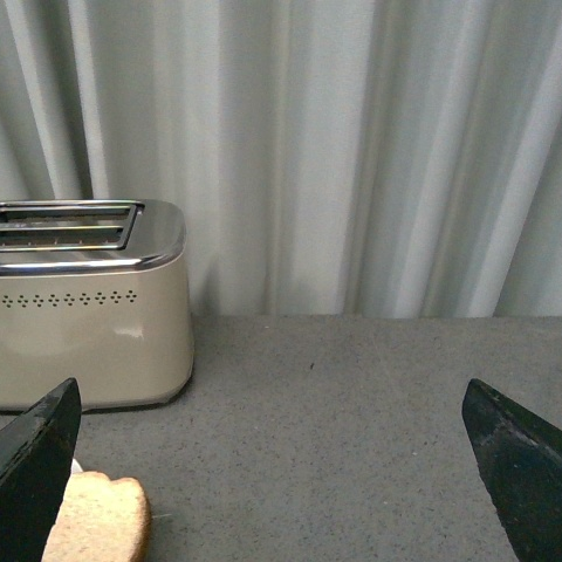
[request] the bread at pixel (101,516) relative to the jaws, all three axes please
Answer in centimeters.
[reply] left by 9.1, then down by 22.1, then forward by 11.7
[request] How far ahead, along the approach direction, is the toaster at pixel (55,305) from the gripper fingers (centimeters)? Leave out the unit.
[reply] 26.9
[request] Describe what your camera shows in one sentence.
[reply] A cream toaster with a shiny metal top stands on a dark grey surface in front of a pale curtain, with a slice of bread at the lower left and dark gripper fingers at both sides.
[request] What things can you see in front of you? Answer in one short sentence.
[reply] I can see a toaster, a slice of bread, a grey surface, a pale curtain and two dark gripper fingers.
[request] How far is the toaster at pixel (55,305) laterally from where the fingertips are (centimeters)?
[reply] left by 15.7
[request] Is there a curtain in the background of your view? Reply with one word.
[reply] Yes
